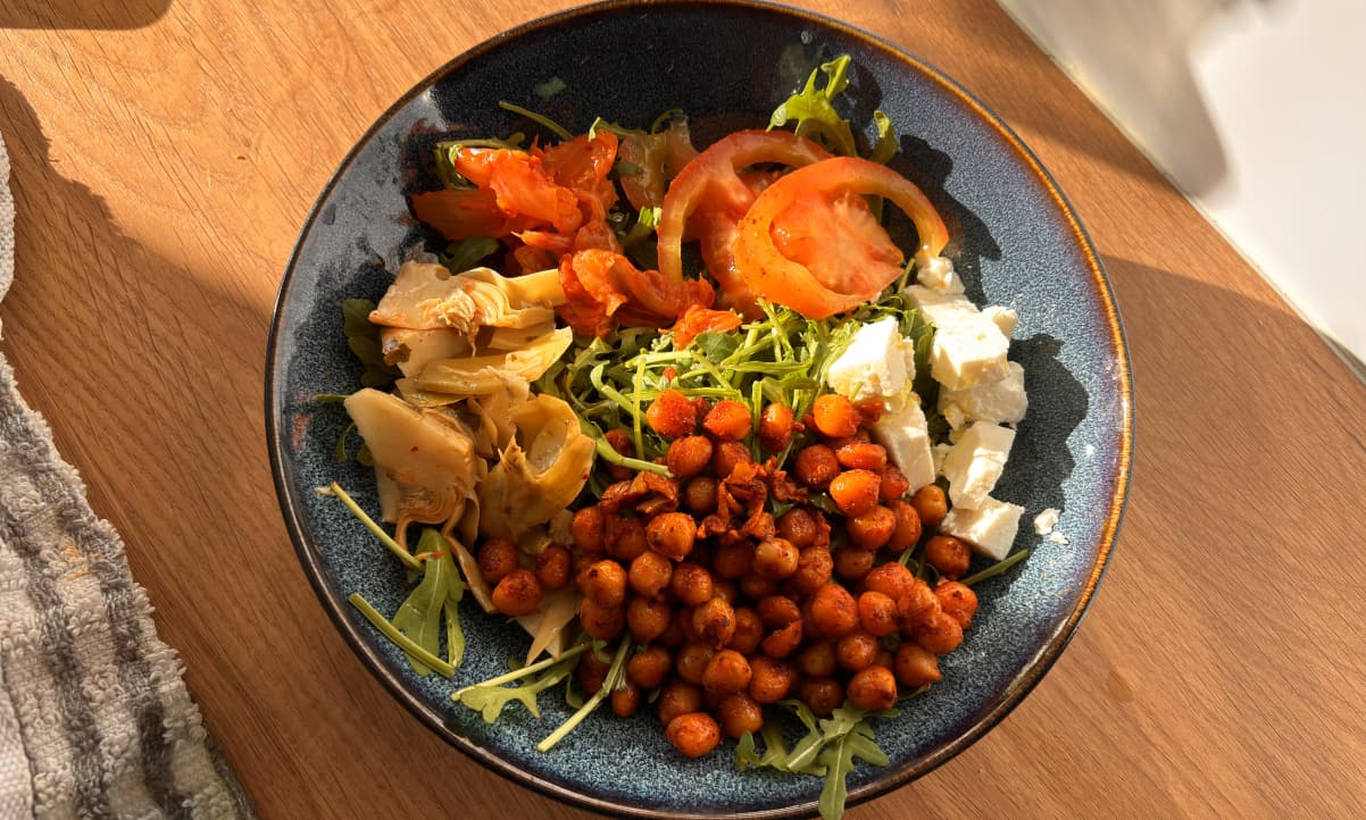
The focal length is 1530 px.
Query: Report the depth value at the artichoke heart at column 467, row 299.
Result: 14.6 in
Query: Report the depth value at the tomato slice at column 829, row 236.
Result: 15.4 in
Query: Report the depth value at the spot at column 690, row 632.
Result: 14.1 in
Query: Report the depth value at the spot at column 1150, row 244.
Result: 16.9 in
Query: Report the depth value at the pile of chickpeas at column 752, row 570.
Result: 14.2 in
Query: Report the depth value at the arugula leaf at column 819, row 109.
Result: 15.5 in
